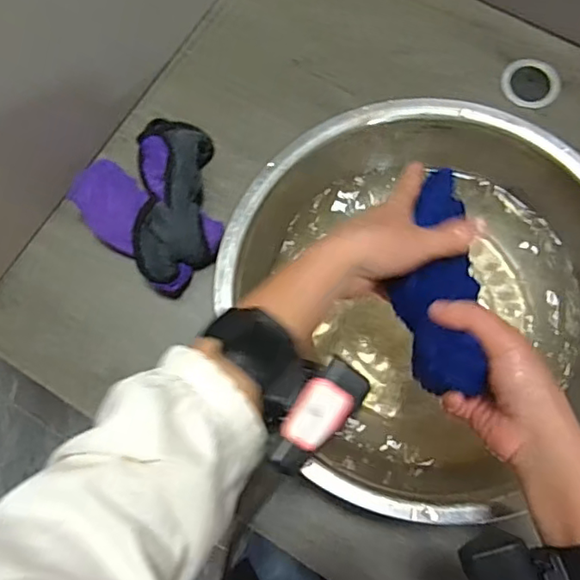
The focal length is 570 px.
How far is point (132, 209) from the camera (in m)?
0.522
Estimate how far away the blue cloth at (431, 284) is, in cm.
37.6
